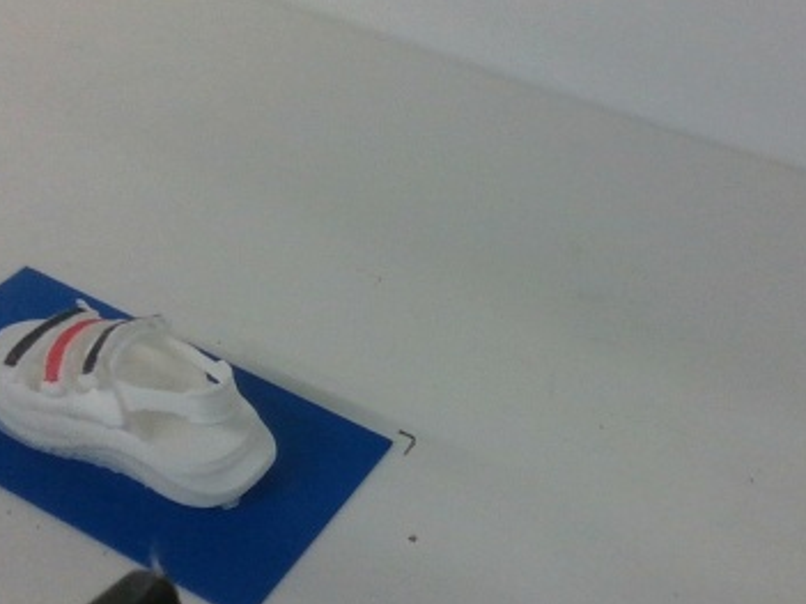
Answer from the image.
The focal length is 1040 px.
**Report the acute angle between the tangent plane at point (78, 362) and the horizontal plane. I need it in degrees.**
39 deg

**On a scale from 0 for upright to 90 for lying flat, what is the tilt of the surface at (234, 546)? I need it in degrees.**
89 deg

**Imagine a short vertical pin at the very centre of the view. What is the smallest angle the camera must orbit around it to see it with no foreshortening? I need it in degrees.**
40 deg

